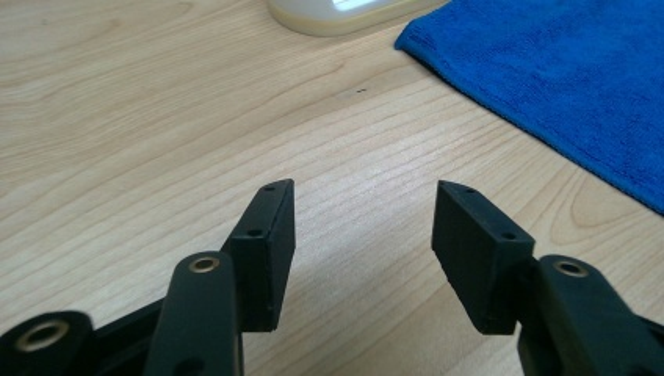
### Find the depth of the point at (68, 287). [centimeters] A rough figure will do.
12 centimeters

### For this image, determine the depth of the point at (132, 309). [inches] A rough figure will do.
4 inches

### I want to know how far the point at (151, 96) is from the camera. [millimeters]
164 millimeters

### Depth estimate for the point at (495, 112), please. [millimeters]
173 millimeters

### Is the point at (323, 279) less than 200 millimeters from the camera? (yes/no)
Yes

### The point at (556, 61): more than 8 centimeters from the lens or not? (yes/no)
Yes

